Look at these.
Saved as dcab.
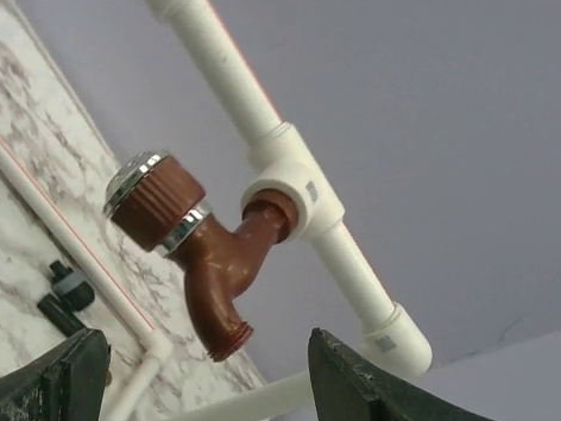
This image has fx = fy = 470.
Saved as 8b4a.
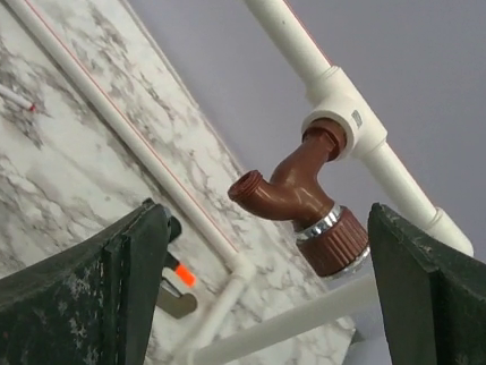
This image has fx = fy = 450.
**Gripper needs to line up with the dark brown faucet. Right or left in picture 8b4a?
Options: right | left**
right

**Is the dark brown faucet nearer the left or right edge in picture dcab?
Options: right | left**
left

